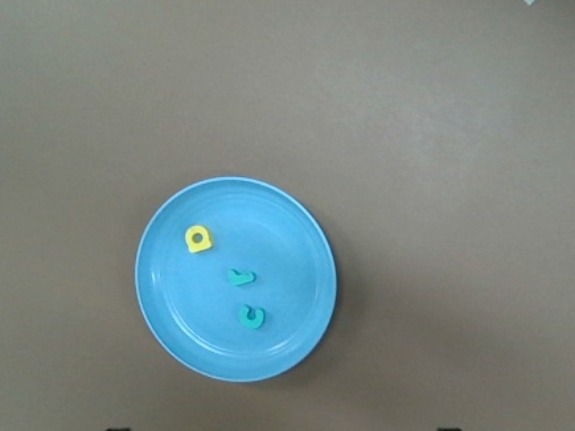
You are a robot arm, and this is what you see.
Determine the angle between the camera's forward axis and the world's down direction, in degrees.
12
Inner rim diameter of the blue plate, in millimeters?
188
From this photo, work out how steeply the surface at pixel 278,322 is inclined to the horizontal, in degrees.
5
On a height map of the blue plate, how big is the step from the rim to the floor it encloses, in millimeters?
21
